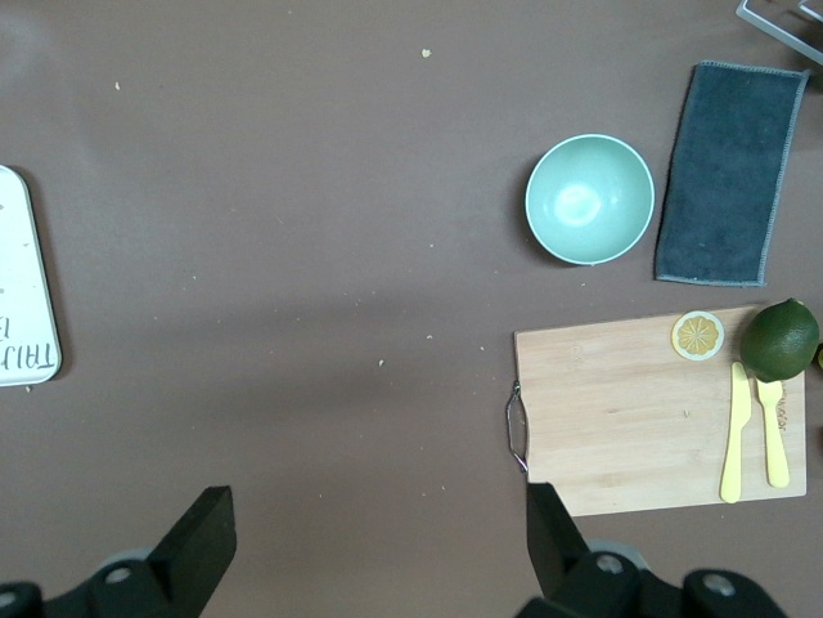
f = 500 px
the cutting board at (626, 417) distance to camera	59 cm
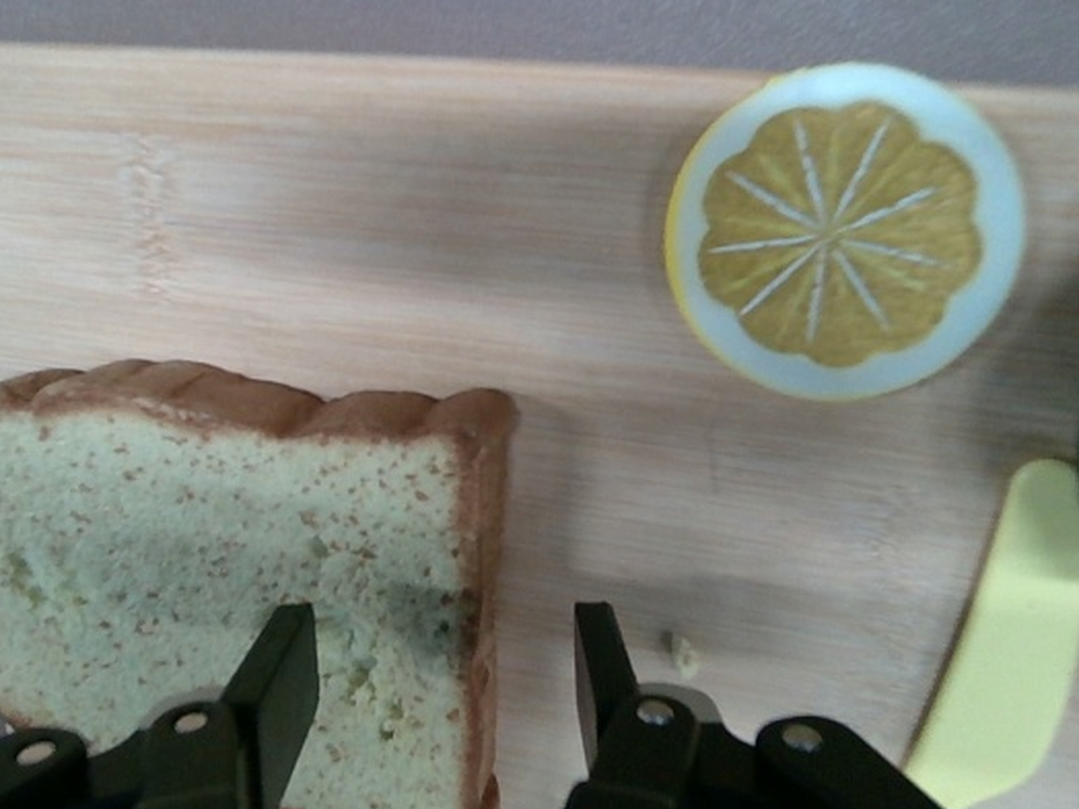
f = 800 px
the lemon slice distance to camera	14 cm
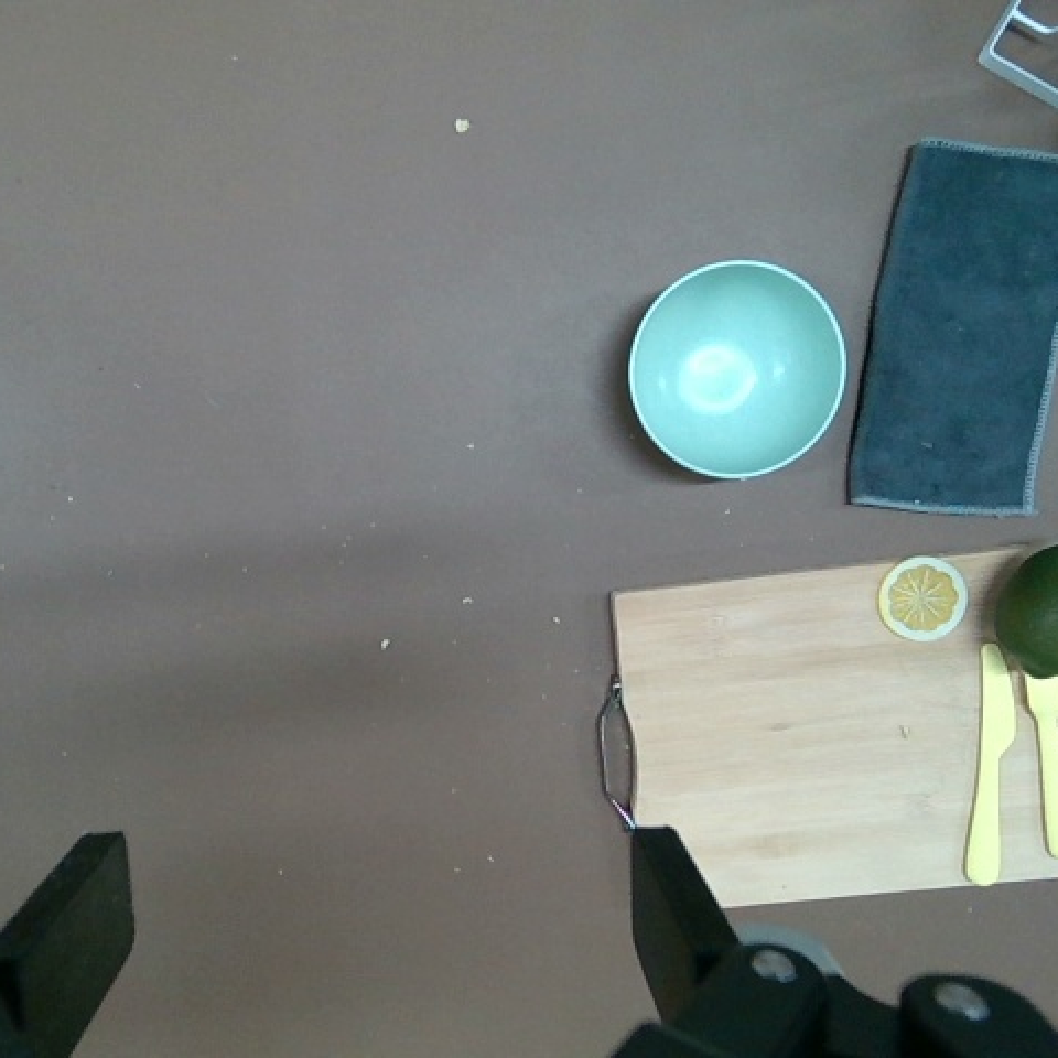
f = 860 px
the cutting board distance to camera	59 cm
